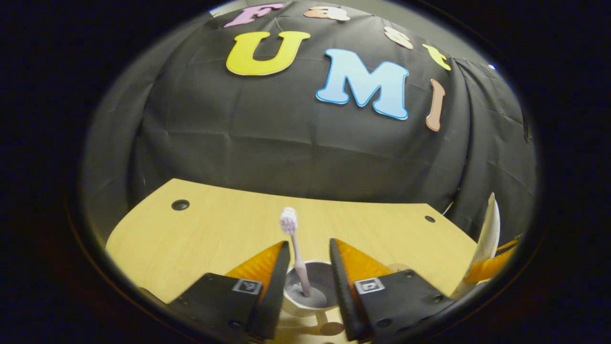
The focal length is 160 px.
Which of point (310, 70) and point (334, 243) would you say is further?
point (310, 70)

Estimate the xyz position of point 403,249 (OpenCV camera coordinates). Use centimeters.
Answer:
(25.9, 22.2, 31.1)

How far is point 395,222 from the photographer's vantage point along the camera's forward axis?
430mm

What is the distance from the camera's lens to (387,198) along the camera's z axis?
66.2 centimetres

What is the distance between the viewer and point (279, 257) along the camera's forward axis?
0.10 metres

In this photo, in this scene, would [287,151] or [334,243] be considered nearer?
[334,243]

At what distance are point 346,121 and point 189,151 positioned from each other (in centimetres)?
62.6

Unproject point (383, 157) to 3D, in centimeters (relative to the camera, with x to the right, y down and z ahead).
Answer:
(31.6, -9.2, 57.9)

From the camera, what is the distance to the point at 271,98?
45.3cm

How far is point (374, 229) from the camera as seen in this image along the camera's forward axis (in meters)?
0.39

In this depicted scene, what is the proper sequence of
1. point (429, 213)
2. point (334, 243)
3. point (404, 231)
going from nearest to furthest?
point (334, 243) → point (404, 231) → point (429, 213)

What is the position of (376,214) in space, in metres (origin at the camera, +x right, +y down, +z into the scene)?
(0.236, 0.145, 0.471)

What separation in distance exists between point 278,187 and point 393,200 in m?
0.56

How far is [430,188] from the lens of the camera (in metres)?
0.62

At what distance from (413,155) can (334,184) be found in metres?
0.42

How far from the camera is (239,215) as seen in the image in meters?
0.37

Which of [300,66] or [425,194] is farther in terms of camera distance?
[425,194]

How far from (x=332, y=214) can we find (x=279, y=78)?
552 mm

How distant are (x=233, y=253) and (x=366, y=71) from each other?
30.10 inches

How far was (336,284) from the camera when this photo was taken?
0.07 m

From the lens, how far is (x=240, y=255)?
9.81 inches

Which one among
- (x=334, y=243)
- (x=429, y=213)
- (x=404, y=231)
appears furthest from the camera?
(x=429, y=213)

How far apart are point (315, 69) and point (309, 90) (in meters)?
0.10
